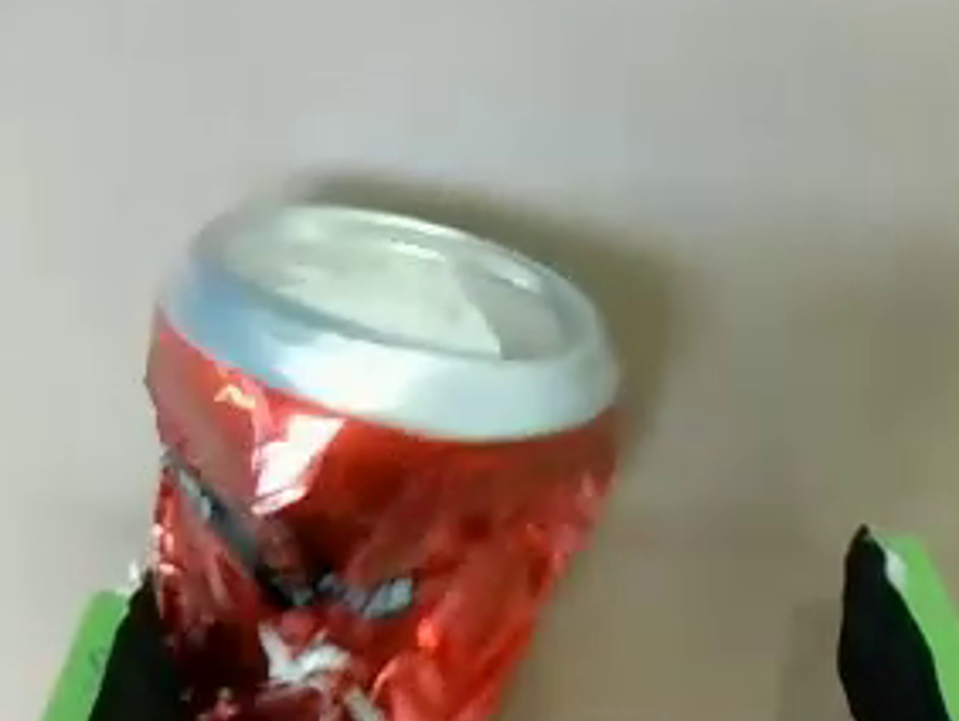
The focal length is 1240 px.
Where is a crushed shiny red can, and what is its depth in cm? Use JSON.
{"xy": [379, 389], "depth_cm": 10.9}
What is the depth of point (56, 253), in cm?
15.3
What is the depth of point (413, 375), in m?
0.11
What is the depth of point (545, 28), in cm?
13.8
